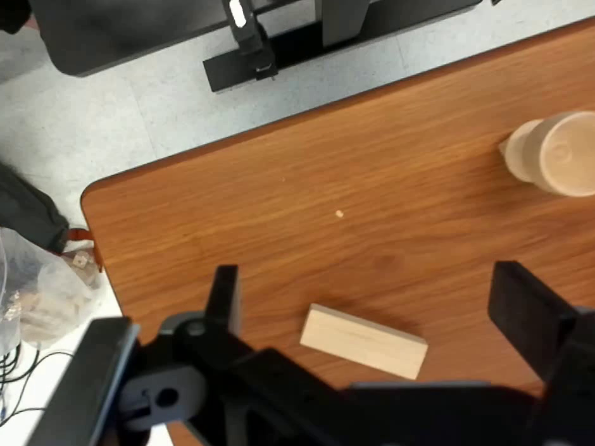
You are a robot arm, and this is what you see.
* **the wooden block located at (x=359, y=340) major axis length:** 91 mm.
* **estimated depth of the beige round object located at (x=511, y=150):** 292 mm.
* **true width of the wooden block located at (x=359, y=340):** 33 mm.
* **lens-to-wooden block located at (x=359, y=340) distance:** 346 mm.
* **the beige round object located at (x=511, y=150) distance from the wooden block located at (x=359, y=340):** 168 mm.
